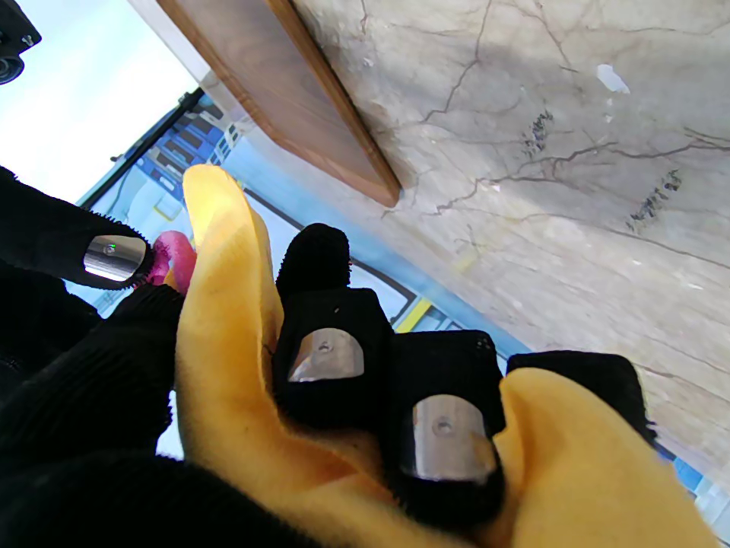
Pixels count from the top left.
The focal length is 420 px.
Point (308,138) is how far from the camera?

44.6 centimeters

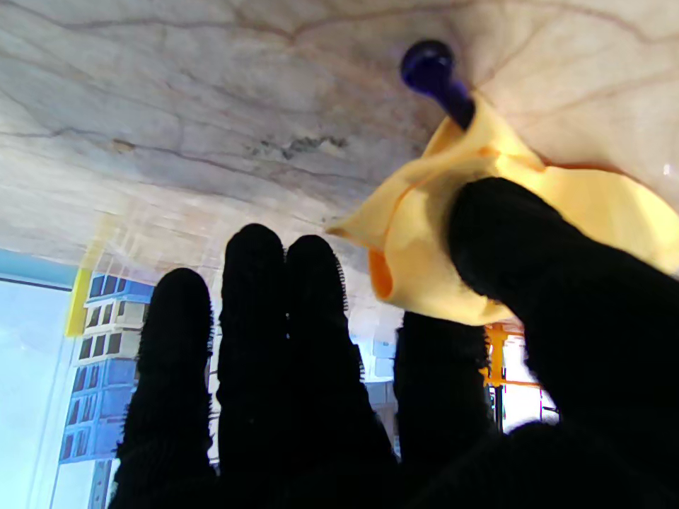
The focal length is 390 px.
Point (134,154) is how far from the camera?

13.6 centimeters

